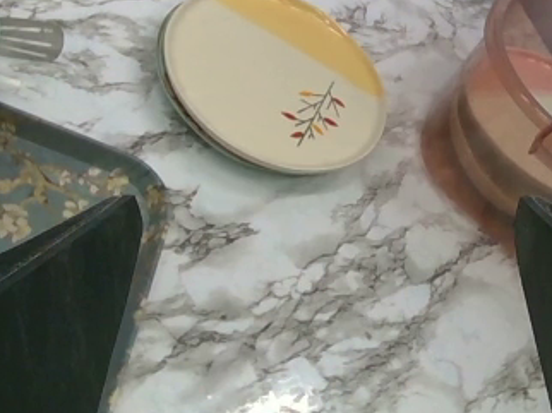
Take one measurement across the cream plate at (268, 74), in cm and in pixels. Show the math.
True size ≈ 20.6 cm
Opposite edges: (170, 18), (376, 141)
Size in the image = sqrt((376 - 170)^2 + (141 - 18)^2) = 240 px
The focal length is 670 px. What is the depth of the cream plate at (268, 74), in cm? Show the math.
Distance from the camera = focal length * true size / size in the image = 670 * 20.6 / 240 = 57.5 cm
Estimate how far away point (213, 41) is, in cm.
57.6
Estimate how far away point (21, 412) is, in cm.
9.9
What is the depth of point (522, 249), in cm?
14.5
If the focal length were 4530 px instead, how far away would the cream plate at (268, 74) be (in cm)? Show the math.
Distance from the camera = focal length * true size / size in the image = 4530 * 20.6 / 240 = 388.8 cm
